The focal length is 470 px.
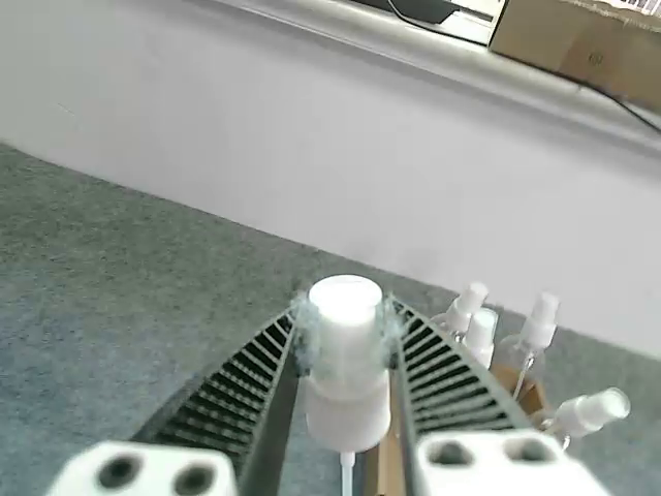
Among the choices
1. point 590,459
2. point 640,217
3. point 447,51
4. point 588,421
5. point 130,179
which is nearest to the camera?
point 588,421

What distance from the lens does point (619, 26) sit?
13.50 inches

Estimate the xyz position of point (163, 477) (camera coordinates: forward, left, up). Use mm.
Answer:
(72, 26, -35)

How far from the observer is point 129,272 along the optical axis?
1.485ft

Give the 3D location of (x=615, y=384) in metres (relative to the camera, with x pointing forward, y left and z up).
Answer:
(0.516, -0.315, -0.151)

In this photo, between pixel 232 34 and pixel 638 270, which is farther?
pixel 638 270

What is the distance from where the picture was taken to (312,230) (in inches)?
21.63

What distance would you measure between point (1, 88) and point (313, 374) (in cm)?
56.5

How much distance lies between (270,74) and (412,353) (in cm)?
40.4

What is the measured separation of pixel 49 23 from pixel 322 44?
0.908ft

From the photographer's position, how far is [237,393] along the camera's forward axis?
0.317 ft

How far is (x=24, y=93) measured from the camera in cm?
51.0

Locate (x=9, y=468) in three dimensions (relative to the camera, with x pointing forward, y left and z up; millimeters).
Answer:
(297, 205, -142)

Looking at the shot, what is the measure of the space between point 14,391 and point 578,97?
486mm

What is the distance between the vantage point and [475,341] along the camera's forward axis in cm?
32.0

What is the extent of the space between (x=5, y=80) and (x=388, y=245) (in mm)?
459

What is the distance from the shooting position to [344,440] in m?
0.133

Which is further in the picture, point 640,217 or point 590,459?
point 640,217

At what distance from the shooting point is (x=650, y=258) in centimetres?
50.2

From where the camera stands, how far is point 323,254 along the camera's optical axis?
1.817 feet

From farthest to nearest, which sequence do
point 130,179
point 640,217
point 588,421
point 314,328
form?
1. point 130,179
2. point 640,217
3. point 588,421
4. point 314,328

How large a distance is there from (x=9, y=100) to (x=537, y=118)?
0.556 meters

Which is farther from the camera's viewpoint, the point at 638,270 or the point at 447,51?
the point at 638,270
